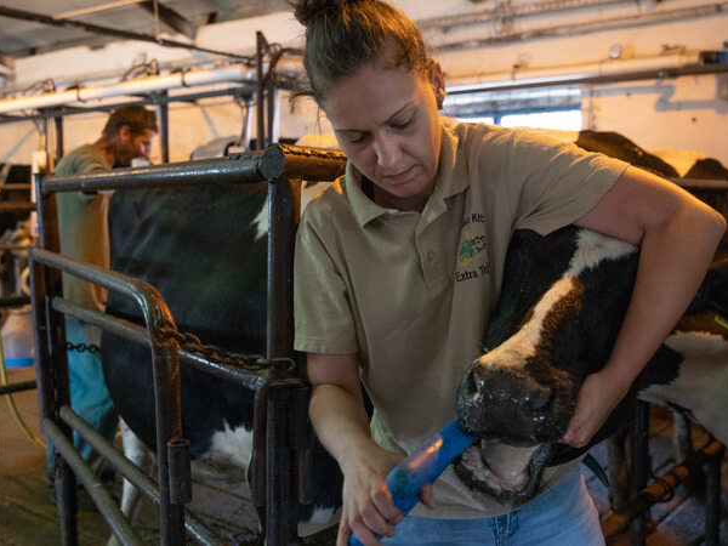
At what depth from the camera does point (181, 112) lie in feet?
27.6

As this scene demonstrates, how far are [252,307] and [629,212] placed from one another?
0.94 m

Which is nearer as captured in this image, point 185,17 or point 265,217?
point 265,217

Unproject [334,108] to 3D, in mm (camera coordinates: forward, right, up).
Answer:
(876, -38, 210)

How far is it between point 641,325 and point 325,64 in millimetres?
523

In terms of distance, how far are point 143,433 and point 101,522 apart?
2.47ft

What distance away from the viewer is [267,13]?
7686mm

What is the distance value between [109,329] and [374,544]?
0.86 metres

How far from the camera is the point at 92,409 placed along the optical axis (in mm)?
2476

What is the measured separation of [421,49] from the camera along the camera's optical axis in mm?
922

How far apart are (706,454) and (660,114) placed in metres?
3.84

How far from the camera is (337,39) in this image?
847 mm

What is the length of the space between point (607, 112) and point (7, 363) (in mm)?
4754

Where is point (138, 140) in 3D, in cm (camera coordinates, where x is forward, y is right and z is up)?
(312, -104, 61)

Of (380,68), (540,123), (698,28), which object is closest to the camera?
(380,68)

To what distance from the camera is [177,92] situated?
25.7 ft

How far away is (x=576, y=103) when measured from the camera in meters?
6.17

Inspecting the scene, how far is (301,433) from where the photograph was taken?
101 centimetres

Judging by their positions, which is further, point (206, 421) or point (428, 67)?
point (206, 421)

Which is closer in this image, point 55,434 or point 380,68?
point 380,68

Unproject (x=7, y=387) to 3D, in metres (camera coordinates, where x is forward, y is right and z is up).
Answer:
(2.73, -1.45, -0.47)

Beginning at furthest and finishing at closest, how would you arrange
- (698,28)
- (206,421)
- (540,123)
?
(540,123) → (698,28) → (206,421)

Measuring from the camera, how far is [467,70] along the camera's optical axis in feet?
20.8
